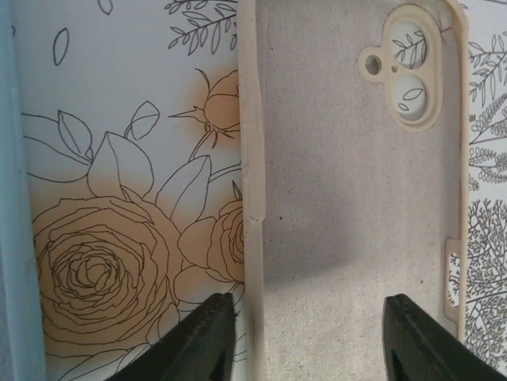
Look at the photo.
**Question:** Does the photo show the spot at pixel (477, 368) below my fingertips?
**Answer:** yes

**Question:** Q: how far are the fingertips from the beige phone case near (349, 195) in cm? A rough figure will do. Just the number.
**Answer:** 4

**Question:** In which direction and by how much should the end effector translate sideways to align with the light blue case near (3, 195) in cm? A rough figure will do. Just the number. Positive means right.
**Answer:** -7

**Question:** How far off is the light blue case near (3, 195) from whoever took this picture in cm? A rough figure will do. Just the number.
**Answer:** 8

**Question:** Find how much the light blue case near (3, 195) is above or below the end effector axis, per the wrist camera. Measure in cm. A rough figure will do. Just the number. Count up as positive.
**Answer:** 4

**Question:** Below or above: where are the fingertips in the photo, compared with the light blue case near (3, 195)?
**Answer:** below

